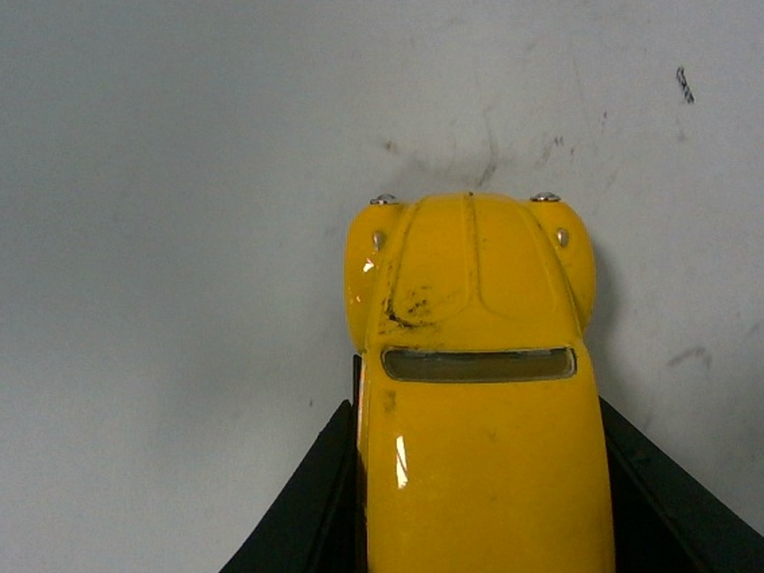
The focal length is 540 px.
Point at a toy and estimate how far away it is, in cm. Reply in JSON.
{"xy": [475, 303], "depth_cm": 8.9}
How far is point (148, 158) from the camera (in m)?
0.129
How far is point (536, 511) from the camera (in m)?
0.074
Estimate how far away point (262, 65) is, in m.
0.134
